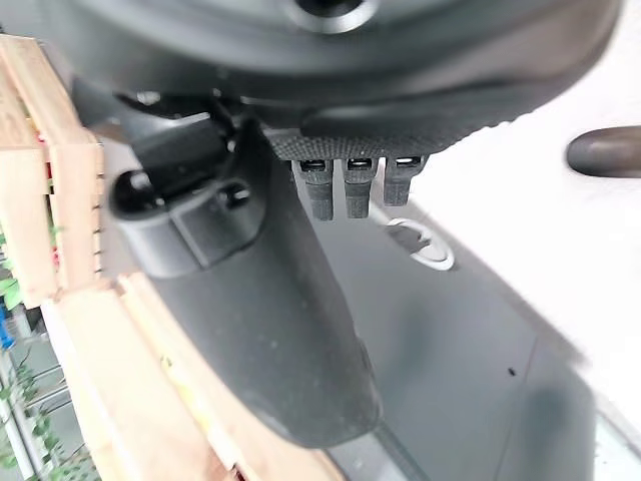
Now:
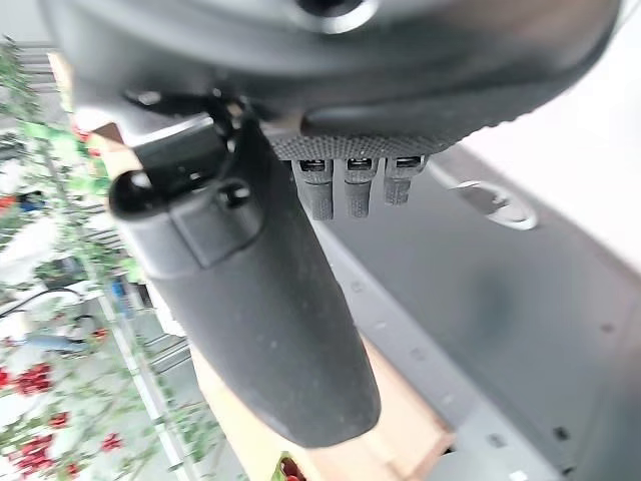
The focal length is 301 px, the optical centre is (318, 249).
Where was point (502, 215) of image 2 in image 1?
[424, 255]
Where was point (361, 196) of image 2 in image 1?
on the gripper
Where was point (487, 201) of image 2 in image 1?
[413, 240]
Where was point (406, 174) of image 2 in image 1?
on the gripper
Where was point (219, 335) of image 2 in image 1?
on the gripper
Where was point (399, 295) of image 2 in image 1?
hidden
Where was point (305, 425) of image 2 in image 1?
on the gripper
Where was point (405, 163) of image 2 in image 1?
on the gripper
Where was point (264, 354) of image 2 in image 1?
on the gripper
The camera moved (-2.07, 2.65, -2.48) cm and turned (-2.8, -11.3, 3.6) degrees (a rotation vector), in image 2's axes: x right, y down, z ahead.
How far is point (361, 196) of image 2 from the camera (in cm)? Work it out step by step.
Match in image 1: it moves with the camera, so can't triangulate
Depth ≈ 15.9 cm
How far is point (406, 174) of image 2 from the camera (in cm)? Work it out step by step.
Match in image 1: it moves with the camera, so can't triangulate
Depth ≈ 13.0 cm
